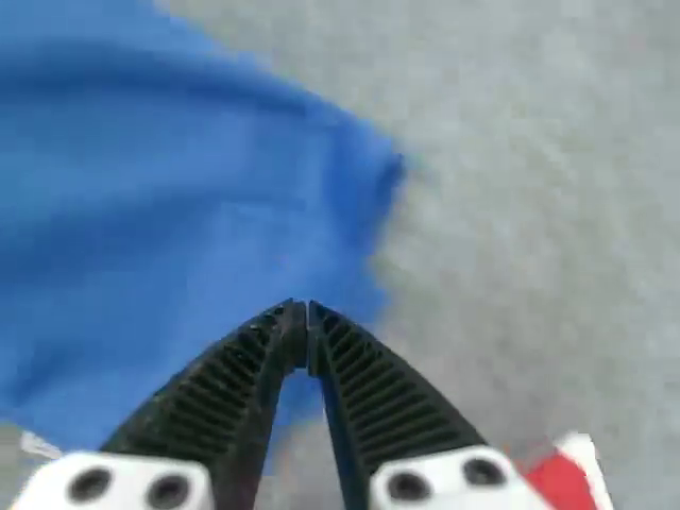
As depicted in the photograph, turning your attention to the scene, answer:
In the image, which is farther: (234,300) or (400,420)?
(234,300)

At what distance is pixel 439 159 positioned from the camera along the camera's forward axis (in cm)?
18.6

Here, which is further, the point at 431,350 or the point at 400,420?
the point at 431,350

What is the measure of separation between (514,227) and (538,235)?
11 millimetres

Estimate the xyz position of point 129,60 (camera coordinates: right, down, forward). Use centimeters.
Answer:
(-6.5, -5.9, 15.2)

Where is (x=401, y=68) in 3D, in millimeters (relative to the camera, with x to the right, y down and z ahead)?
(24, -66, 176)

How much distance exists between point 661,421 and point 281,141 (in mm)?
223

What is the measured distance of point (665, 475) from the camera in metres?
0.241

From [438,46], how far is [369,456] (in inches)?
5.82

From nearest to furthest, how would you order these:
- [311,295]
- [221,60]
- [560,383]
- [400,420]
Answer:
[400,420], [221,60], [311,295], [560,383]

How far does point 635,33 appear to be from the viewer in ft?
0.620

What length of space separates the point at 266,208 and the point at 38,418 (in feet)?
0.377

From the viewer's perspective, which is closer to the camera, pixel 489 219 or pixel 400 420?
pixel 400 420

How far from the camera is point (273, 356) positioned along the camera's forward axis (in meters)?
0.110

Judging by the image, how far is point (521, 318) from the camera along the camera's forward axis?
0.677 ft

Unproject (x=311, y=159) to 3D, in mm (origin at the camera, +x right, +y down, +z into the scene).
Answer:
(-8, -32, 175)

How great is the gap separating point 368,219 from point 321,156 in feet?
0.098

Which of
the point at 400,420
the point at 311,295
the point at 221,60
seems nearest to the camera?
the point at 400,420

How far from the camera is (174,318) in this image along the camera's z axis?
0.174m

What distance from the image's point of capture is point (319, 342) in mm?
117

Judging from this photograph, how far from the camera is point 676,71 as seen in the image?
0.641 ft

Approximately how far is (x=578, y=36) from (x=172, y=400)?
7.49 inches

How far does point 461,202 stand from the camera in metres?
0.191
